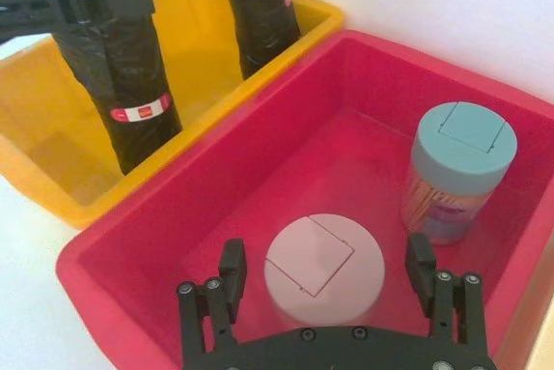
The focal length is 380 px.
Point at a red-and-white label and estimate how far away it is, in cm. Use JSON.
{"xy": [142, 113], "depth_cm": 22.9}
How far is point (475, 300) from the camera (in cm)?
14.0
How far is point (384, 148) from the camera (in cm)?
29.7
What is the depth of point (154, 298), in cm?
23.2
